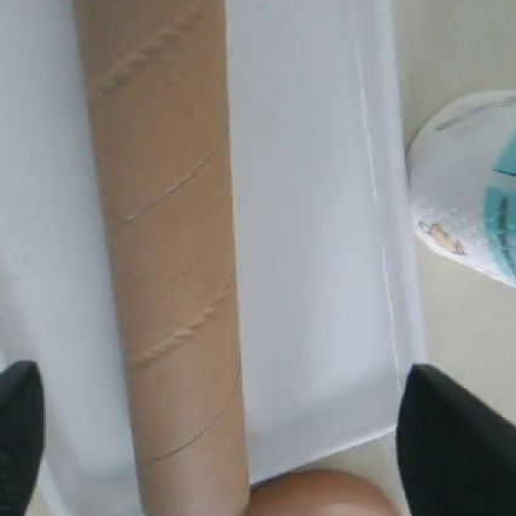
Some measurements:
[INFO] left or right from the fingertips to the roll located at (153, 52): left
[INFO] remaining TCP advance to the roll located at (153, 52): 9.2 centimeters
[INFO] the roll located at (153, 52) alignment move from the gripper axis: left 2.2 centimeters and up 6.4 centimeters
